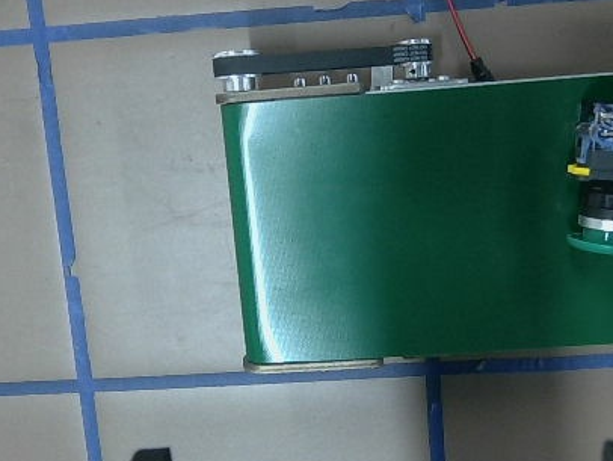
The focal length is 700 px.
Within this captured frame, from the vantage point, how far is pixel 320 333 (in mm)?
401

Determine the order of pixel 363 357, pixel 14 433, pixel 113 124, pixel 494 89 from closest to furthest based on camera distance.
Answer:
pixel 494 89, pixel 363 357, pixel 113 124, pixel 14 433

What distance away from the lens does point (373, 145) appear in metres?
0.379

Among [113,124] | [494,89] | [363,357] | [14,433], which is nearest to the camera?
[494,89]

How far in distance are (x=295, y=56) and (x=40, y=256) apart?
23.0 centimetres

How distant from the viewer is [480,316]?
0.394 m

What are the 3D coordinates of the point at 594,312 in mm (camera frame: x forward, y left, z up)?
(389, -161, -46)

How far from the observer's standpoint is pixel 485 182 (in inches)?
14.92

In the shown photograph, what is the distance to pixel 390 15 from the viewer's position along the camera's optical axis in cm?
43.2

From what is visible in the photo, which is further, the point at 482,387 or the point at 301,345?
the point at 482,387

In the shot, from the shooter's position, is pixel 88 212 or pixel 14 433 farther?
pixel 14 433

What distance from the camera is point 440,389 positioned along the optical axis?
0.479m

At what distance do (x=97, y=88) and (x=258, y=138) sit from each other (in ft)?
0.451

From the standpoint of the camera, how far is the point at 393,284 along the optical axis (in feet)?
1.291

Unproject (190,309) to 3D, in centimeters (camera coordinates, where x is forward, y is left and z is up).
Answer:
(48.1, 7.8, -5.3)

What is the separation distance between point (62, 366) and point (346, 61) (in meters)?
0.290

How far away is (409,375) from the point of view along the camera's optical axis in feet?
1.570

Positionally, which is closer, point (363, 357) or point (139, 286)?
point (363, 357)

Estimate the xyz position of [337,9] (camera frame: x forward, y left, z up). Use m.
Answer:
(0.434, -0.019, 0.138)

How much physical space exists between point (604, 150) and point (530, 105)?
0.147 feet

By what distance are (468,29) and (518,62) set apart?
0.038 metres

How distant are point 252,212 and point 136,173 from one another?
0.372 feet

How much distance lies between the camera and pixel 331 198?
1.268 ft
